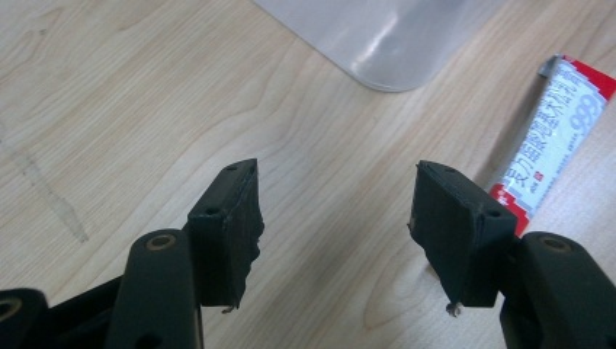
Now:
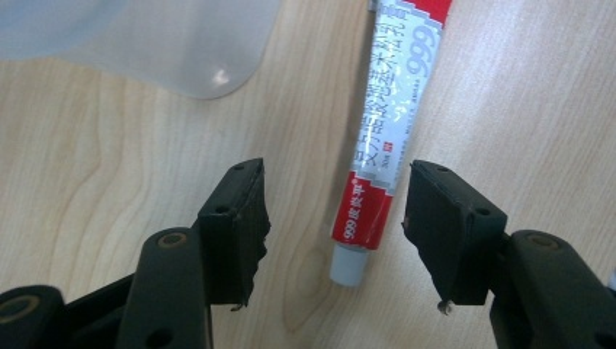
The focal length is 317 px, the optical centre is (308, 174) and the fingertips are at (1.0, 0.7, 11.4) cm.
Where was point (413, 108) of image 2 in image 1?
[567, 154]
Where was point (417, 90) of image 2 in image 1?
[574, 143]
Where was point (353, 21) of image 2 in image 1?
[522, 77]
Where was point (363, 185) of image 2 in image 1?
[508, 199]
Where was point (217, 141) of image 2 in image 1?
[368, 125]
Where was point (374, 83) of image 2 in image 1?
[539, 121]
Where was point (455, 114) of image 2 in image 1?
[603, 173]
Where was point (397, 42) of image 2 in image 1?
[567, 99]
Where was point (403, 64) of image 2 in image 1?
[567, 117]
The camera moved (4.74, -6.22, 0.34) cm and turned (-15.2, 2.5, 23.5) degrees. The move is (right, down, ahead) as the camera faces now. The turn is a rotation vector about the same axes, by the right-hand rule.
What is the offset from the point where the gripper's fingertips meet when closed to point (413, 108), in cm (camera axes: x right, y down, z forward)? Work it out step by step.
Match in image 1: (567, 154)
Lens distortion: small
Without the rotation = (567, 154) rotated by (15.2, -2.5, -23.5) degrees = (520, -38)
Shift in y = -38 - 108 = -146 px
Pixels from centre = -38 - 174 = -212 px
Depth = (focal length × move down - pixels from centre × move ahead) / shift = (317 × (-6.22) - (-212) × 0.34) / (-146) = (-1971.74 - (-72.08)) / (-146) = -1899.66 / (-146) = 13.0 cm
Right of the camera = (x - centre x) × depth / focal length = (413 - 308) × 13.0 / 317 = 4.3 cm
Down from the camera = (y - centre y) × depth / focal length = (108 - 174) × 13.0 / 317 = -2.7 cm
Offset = (right, down, depth) - fingertips = (4.3, -2.7, 13.0) - (1.0, 0.7, 11.4) = (3.3, -3.4, 1.6) cm
Between the fingers? no
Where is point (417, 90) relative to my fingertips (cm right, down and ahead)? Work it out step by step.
Match in image 1: (574, 143)
Lens distortion: small
Without the rotation = (574, 143) rotated by (15.2, -2.5, -23.5) degrees = (525, -54)
Shift in y = -54 - 90 = -144 px
Pixels from centre = -54 - 174 = -228 px
Depth = (focal length × move down - pixels from centre × move ahead) / shift = (317 × (-6.22) - (-228) × 0.34) / (-144) = (-1971.74 - (-77.52)) / (-144) = -1894.22 / (-144) = 13.2 cm
Right of the camera = (x - centre x) × depth / focal length = (417 - 308) × 13.2 / 317 = 4.5 cm
Down from the camera = (y - centre y) × depth / focal length = (90 - 174) × 13.2 / 317 = -3.5 cm
Offset = (right, down, depth) - fingertips = (4.5, -3.5, 13.2) - (1.0, 0.7, 11.4) = (3.5, -4.2, 1.8) cm
Between the fingers? no
